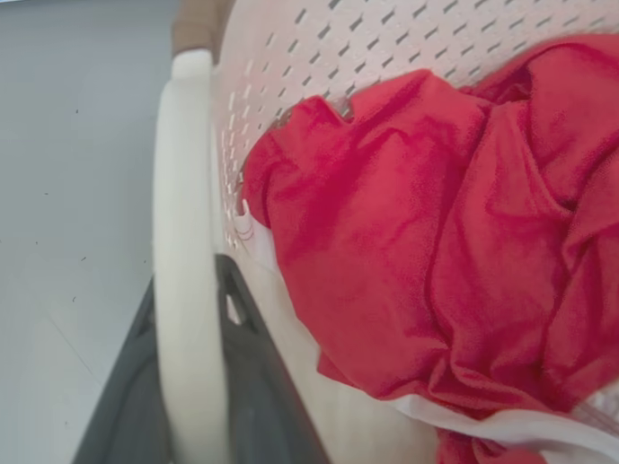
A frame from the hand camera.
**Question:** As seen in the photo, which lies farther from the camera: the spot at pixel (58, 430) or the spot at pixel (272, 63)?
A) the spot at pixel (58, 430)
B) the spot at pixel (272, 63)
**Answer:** A

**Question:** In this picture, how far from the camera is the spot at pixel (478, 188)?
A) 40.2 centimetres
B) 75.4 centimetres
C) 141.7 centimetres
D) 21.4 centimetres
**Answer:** D

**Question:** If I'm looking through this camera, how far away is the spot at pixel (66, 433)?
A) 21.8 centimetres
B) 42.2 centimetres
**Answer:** A

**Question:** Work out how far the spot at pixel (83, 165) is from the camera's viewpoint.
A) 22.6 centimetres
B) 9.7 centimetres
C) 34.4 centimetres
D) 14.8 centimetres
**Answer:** A

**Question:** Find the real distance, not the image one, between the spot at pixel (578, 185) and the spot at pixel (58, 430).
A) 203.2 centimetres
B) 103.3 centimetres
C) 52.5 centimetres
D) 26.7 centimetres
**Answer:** D

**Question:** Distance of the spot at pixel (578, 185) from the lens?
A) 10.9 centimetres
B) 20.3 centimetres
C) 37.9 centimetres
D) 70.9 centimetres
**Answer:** B

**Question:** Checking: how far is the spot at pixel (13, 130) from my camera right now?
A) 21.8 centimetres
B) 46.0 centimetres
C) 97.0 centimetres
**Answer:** A

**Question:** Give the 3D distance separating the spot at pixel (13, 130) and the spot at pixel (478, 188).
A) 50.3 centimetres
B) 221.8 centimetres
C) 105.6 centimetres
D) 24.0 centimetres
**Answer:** D

